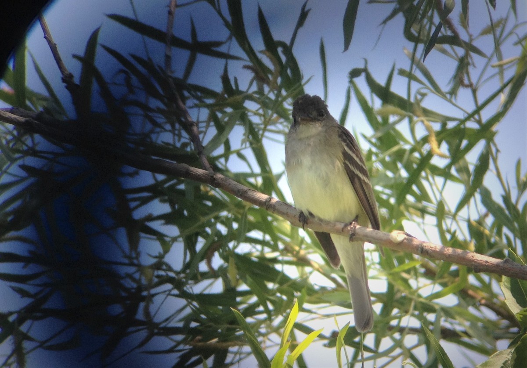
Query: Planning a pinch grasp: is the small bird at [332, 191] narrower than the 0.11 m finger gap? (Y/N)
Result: Y
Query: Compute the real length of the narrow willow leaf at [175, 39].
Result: about 0.07 m
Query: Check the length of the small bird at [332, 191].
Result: about 0.14 m
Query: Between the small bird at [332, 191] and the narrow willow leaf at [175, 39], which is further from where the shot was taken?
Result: the small bird
